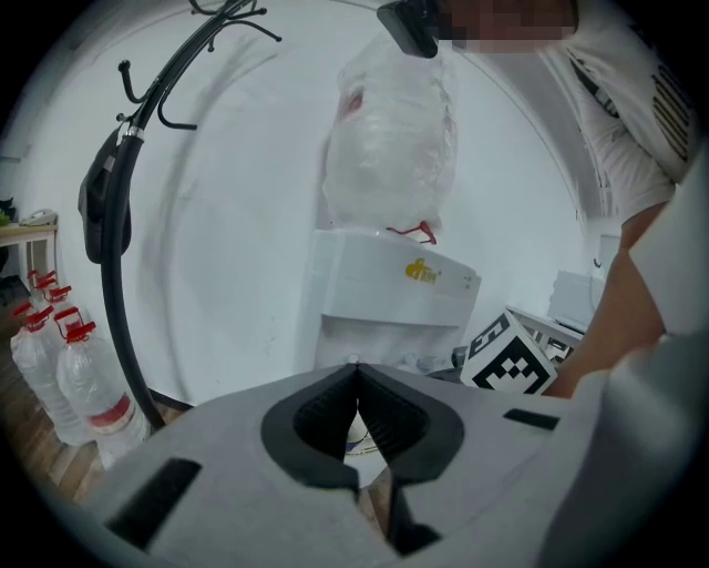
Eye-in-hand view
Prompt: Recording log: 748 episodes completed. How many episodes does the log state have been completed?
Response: The log states that 748 episodes have been completed.

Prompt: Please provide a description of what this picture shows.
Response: The picture shows a wide-angle view over a gripper towards a white dispenser with a large clear bottle on top, with a black coat stand and further bottles to the left and part of a person to the right.

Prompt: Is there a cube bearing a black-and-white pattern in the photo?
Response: Yes, a cube with a black-and-white pattern is visible.

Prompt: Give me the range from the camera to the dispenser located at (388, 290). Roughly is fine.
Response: 22 centimeters

